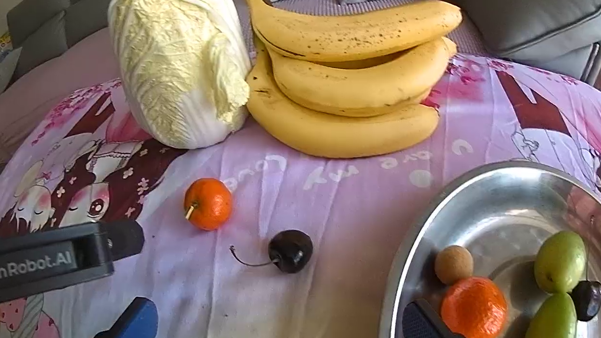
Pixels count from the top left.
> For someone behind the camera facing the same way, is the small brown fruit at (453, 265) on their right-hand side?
yes
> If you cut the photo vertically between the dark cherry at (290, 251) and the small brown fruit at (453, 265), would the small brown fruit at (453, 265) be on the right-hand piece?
yes
